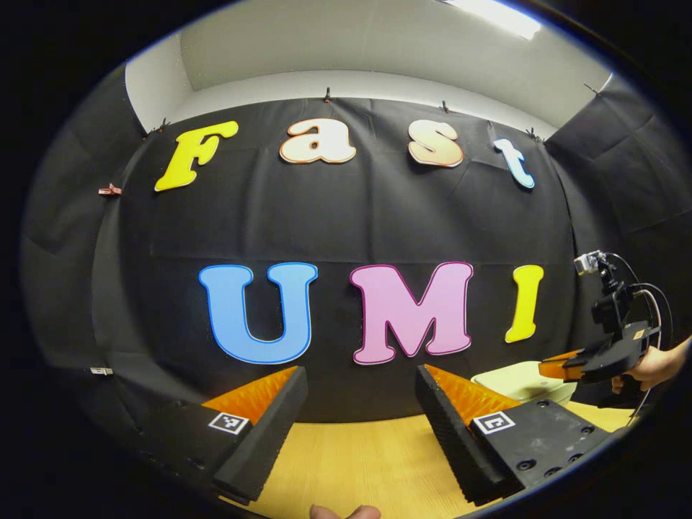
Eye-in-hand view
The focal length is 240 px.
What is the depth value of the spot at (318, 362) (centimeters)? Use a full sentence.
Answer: The image puts the spot at (318, 362) at a depth of 58.2 cm.
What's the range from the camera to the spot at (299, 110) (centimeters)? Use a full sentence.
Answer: The distance between the camera and the spot at (299, 110) comes out to 64.8 cm.
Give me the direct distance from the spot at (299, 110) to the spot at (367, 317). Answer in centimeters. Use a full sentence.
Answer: The real-world distance between the spot at (299, 110) and the spot at (367, 317) is approximately 80.9 cm.
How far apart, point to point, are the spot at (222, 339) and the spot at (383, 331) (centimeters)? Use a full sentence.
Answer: Between the spot at (222, 339) and the spot at (383, 331), the distance is 46.4 cm.
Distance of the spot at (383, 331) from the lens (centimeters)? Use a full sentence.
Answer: The z-distance from the camera to the spot at (383, 331) is 58.5 cm.
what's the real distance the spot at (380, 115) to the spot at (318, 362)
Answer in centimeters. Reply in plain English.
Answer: Straight-line distance, the spot at (380, 115) to the spot at (318, 362): 91.0 cm.
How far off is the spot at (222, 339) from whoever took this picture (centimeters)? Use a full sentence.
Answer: Measured from the camera, the spot at (222, 339) is 56.2 cm away.
